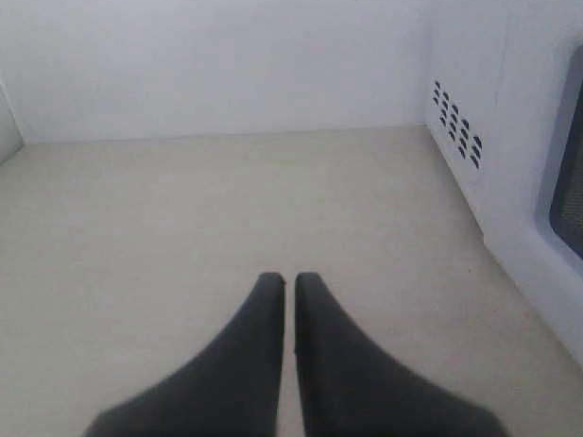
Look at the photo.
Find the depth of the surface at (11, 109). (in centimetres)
It's roughly 66.0 centimetres from the lens.
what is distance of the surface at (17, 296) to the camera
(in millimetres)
Around 414 millimetres.
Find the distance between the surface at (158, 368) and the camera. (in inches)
Estimated at 13.5 inches.
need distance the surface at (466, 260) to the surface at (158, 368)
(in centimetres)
I get 27.3 centimetres.
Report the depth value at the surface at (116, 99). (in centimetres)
Roughly 64.7 centimetres from the viewpoint.
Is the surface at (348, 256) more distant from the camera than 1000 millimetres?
no
